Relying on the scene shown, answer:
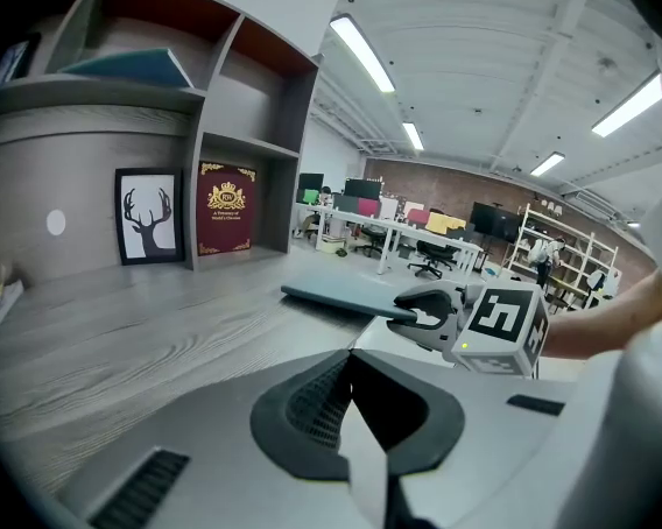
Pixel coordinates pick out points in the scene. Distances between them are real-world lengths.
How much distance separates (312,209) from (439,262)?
10.025 feet

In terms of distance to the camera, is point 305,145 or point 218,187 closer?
point 218,187

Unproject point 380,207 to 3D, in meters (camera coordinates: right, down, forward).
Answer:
(0.681, -0.788, 2.318)

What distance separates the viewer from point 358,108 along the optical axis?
2.570m

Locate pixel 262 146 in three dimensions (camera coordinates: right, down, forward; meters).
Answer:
(-0.156, -0.262, 0.340)

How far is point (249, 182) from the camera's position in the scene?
0.428 metres

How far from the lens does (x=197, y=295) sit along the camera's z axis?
0.830 feet

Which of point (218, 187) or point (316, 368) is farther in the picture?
point (218, 187)

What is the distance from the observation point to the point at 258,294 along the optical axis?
11.56 inches

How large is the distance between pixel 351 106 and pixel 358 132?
3.772ft

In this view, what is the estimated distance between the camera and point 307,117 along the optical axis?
0.387 meters

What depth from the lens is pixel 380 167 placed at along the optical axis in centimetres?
467.1

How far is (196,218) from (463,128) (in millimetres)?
4114

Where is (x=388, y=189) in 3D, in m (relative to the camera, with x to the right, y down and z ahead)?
(1.643, -2.181, 4.683)

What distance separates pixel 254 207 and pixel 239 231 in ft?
0.340

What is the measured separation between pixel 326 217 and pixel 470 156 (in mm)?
3839

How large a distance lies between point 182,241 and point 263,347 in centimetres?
32.4

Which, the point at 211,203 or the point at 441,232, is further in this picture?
the point at 441,232

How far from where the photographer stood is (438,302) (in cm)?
23.5

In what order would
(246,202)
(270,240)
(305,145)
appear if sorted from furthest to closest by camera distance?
(305,145) → (270,240) → (246,202)

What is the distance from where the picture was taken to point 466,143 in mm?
2689

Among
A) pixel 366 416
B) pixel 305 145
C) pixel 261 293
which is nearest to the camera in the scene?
pixel 366 416

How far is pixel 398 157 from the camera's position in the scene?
14.085 ft
